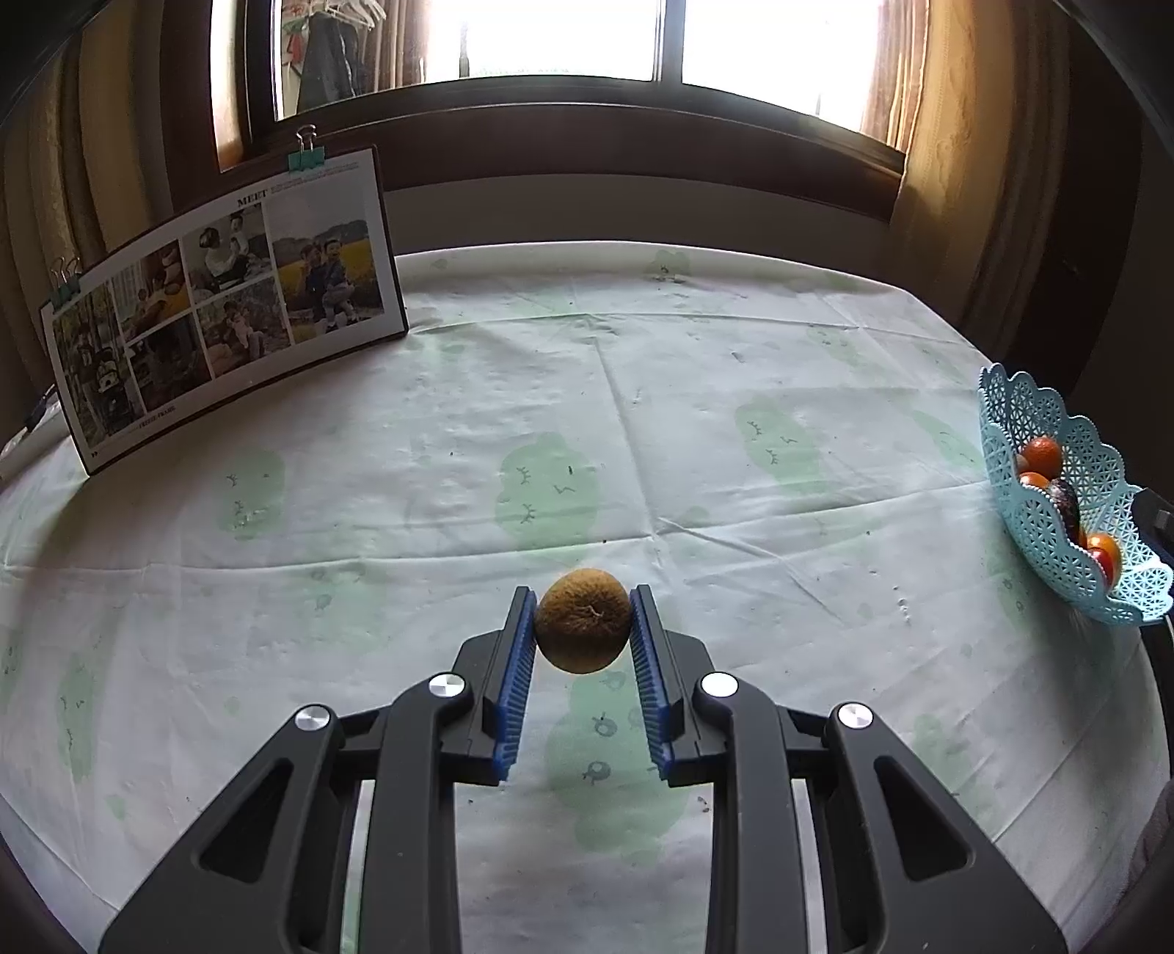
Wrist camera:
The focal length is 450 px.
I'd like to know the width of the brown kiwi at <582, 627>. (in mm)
27 mm

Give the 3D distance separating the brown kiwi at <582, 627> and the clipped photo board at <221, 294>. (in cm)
30.6 cm

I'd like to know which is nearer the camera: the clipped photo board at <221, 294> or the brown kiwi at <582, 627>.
the brown kiwi

